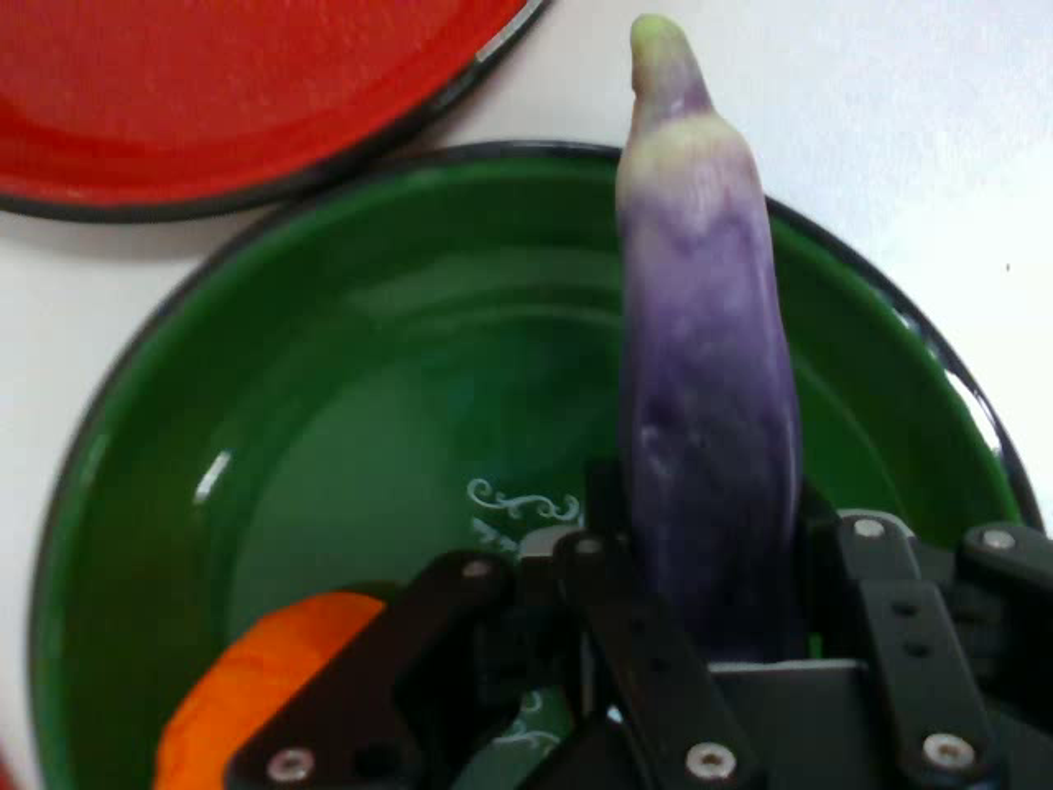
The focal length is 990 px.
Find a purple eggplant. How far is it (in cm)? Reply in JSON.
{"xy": [709, 412], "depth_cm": 15.7}
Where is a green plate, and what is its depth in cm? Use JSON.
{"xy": [412, 361], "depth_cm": 24.2}
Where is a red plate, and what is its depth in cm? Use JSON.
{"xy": [214, 97], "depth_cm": 24.1}
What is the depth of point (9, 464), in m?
0.25
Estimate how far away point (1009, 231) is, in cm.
23.3
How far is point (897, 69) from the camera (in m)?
0.24
